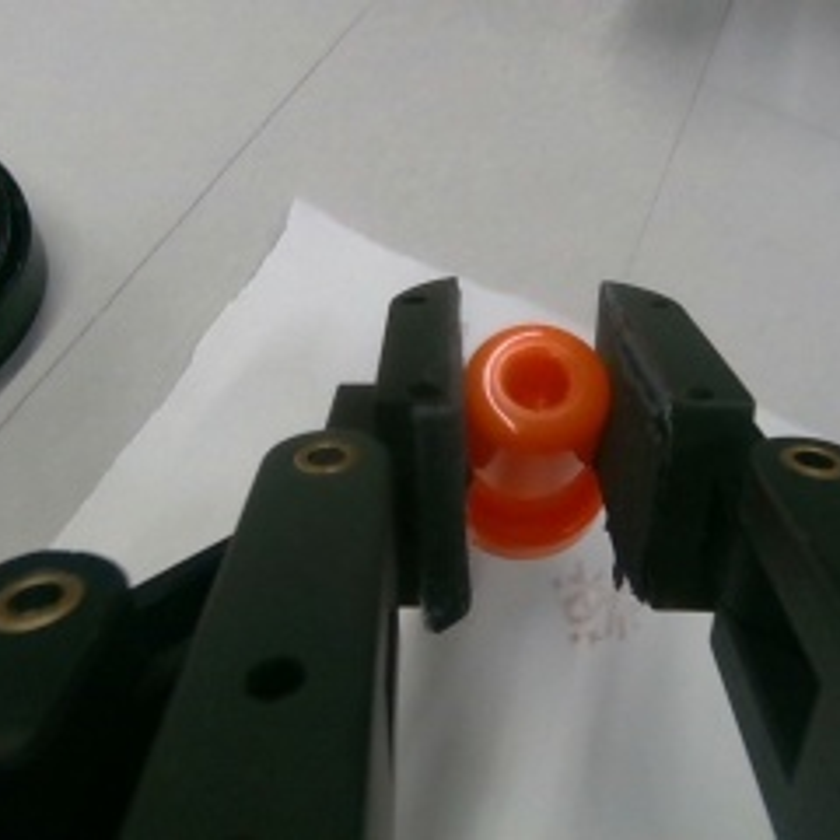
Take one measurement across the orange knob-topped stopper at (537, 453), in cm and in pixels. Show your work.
Real size ≈ 3.1 cm
Edges: (537, 327), (537, 558)
Size in the image = 558 − 327 = 231 px
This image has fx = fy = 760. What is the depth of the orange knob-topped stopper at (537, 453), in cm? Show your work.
Distance from the camera = focal length × real size ÷ size in the image = 760 × 3.1 ÷ 231 = 10.2 cm
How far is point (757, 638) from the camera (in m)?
0.07
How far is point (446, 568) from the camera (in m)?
0.08
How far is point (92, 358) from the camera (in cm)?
14.1
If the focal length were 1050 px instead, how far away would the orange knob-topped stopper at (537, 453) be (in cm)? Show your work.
Distance from the camera = focal length × real size ÷ size in the image = 1050 × 3.1 ÷ 231 = 14.1 cm
